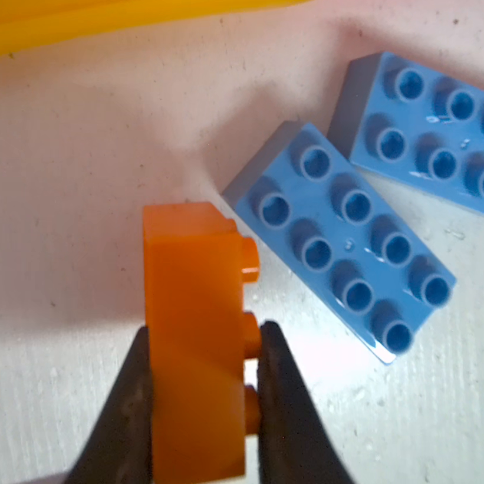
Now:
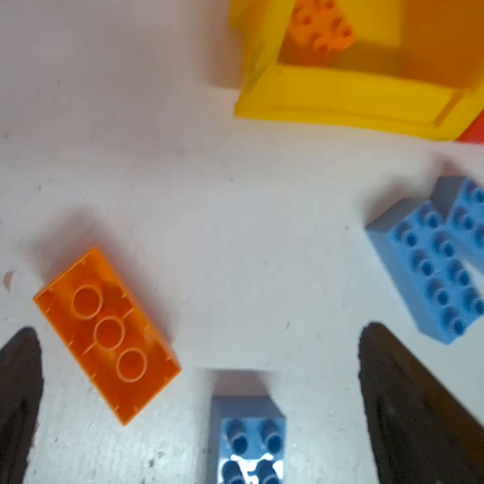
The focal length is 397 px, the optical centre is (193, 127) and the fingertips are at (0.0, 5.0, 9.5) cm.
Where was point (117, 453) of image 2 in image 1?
out of view
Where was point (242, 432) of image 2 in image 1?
out of view
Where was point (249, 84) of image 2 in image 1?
out of view
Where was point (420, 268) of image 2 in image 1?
[304, 257]
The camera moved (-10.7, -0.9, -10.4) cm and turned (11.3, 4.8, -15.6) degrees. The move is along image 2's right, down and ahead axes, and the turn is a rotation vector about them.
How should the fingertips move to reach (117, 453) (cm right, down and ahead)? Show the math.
Same point in image 1: out of view, so can't triangulate
Depth by eye ≈ 18.6 cm
Right of the camera ≈ -3.6 cm
Down from the camera ≈ 14.4 cm
Offset = (right, down, depth) - fingertips = (-3.6, 14.4, 18.6) - (0.0, 5.0, 9.5) = (-3.6, 9.4, 9.1) cm
Would the fingertips close on that exact spot? no
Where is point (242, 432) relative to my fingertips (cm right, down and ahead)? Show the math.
Same point in image 1: out of view, so can't triangulate
Depth by eye ≈ 17.6 cm
Right of the camera ≈ 2.2 cm
Down from the camera ≈ 12.7 cm
Offset = (right, down, depth) - fingertips = (2.2, 12.7, 17.6) - (0.0, 5.0, 9.5) = (2.2, 7.7, 8.1) cm
Would the fingertips close on that exact spot? no
